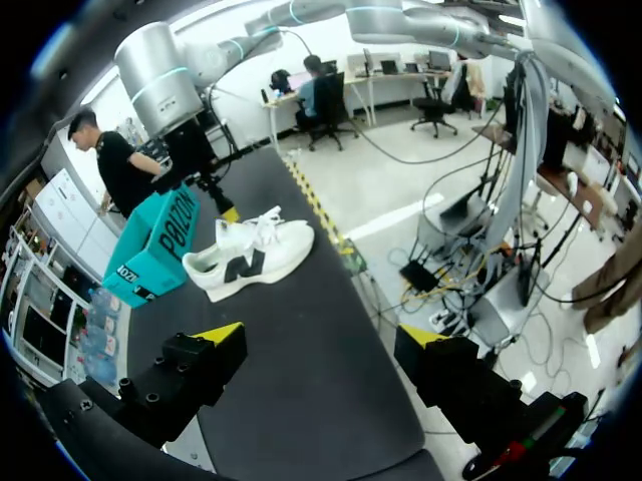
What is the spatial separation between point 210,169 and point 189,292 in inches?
14.10

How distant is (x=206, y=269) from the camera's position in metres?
0.428

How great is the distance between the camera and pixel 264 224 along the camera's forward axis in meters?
0.396

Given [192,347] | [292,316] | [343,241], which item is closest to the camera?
[192,347]

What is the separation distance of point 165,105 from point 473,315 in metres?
1.216

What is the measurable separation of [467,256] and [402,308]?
48.8cm

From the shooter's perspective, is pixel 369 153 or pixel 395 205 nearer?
pixel 395 205

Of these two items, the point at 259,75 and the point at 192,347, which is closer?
the point at 192,347

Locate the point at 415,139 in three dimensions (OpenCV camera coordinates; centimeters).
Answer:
(118.9, -134.3, 224.7)

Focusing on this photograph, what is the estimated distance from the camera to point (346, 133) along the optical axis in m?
2.676

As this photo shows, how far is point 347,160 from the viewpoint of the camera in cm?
217.0

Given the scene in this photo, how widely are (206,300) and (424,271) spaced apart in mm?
1008

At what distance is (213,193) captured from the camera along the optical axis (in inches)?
11.82

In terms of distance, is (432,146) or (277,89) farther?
(277,89)

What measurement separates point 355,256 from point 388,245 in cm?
24.1

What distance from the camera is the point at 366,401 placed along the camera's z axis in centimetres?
25.5

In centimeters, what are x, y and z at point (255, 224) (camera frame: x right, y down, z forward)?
(-13.0, -4.1, 40.1)

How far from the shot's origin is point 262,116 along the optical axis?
267.0 cm

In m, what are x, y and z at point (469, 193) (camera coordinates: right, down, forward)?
(0.728, -0.256, 0.833)

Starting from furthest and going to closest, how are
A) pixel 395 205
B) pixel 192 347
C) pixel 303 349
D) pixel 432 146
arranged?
pixel 432 146 > pixel 395 205 > pixel 303 349 > pixel 192 347

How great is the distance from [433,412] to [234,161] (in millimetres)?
1533

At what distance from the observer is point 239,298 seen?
429 mm

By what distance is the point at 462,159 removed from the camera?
1836 mm
